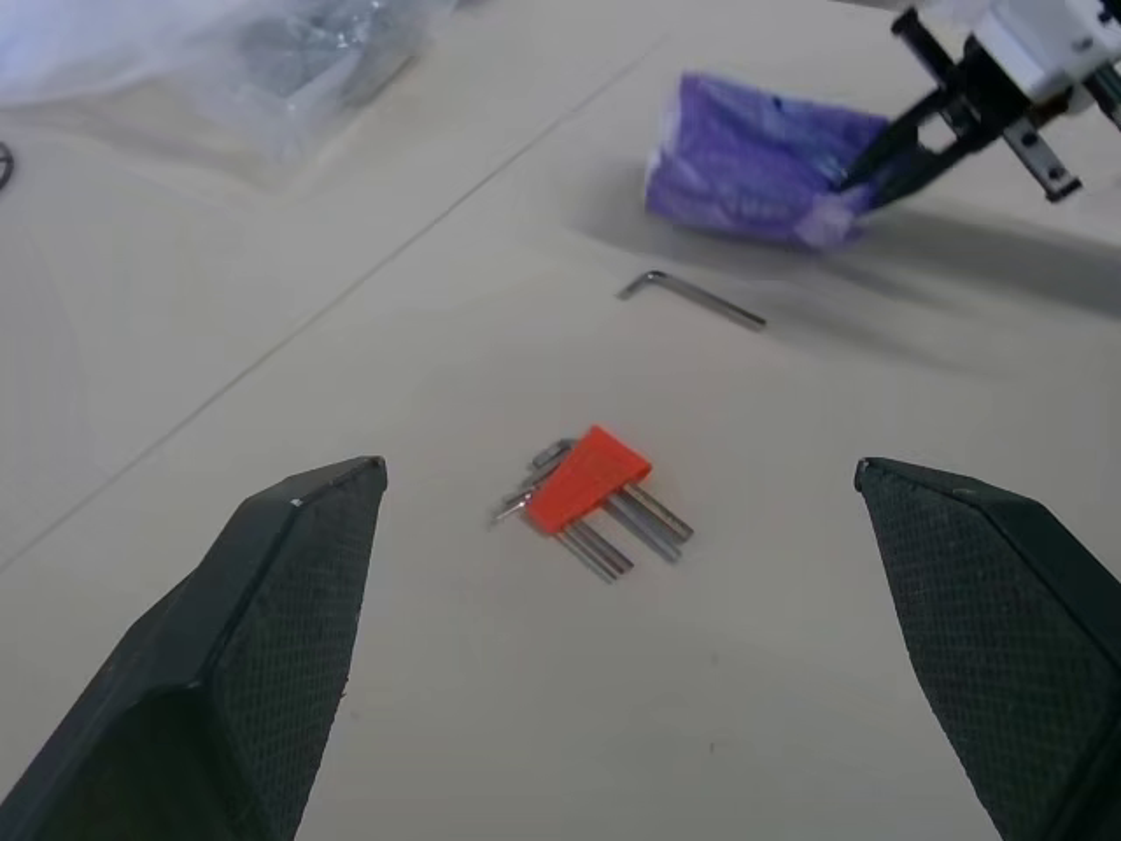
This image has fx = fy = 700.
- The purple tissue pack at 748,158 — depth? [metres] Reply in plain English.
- The distance between the lens and the purple tissue pack at 748,158 is 0.347 metres.
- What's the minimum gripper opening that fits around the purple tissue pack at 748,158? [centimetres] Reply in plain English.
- The span of the purple tissue pack at 748,158 from edge to edge is 10.7 centimetres.
